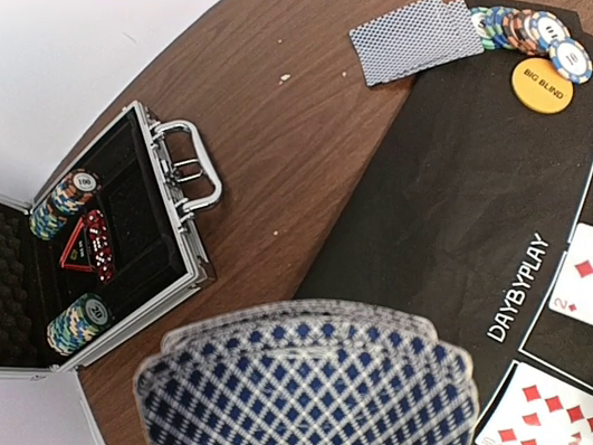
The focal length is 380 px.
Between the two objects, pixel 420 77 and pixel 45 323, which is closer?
pixel 420 77

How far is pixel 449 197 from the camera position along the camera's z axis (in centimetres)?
23.5

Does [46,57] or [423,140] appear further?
[46,57]

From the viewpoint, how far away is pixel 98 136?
357 mm

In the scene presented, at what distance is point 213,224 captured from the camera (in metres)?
0.31

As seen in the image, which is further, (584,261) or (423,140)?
(423,140)

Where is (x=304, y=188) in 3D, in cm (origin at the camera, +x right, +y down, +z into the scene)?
(0.6, -2.6, 28.5)

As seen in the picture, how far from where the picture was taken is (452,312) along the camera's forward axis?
218mm

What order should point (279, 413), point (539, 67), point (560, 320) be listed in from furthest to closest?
point (539, 67)
point (560, 320)
point (279, 413)

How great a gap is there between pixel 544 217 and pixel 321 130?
0.18 metres

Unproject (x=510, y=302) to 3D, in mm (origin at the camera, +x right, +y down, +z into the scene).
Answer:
(134, 49, 205)

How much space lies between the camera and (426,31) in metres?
0.26

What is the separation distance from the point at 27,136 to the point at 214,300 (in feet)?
1.15

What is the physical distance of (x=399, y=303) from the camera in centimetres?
23.2

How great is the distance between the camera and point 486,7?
251 millimetres

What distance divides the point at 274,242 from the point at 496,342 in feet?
0.57

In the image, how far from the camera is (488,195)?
0.740ft

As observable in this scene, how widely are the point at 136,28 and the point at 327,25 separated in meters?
0.23

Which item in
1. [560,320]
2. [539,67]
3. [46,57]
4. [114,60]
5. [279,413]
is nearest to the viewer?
[279,413]

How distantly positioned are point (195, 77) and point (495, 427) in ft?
1.33

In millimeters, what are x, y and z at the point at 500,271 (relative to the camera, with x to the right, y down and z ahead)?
(129, 30, 212)

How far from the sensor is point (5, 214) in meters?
0.36

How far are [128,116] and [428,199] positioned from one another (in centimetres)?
28.5
